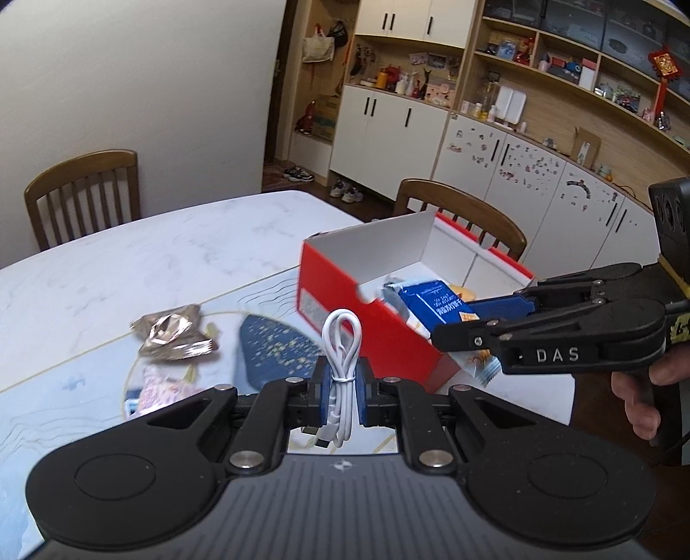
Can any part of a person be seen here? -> Yes, some fingers at the right
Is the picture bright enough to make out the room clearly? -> Yes, it's well lit
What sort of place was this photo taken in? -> It looks like a home dining area with cabinets and shelves along the wall.
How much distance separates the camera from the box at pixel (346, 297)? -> The box at pixel (346, 297) sits about 0.346 meters away.
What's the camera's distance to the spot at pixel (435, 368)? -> About 0.279 meters.
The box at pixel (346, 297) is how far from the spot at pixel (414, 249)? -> The distance is about 0.259 meters.
